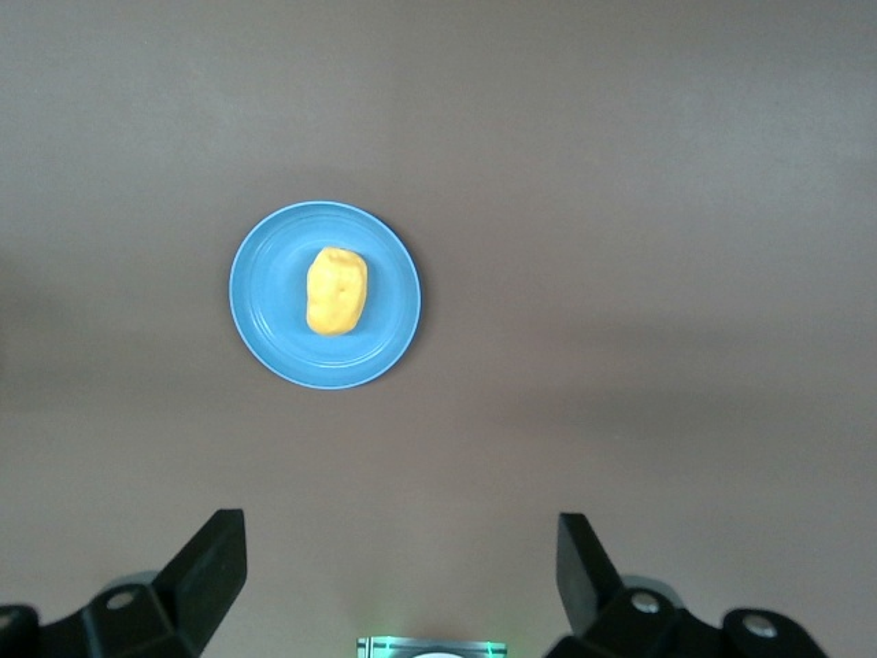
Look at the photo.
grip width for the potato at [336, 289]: 6 cm
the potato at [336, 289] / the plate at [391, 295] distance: 7 cm
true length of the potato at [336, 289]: 8 cm
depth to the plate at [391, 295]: 57 cm
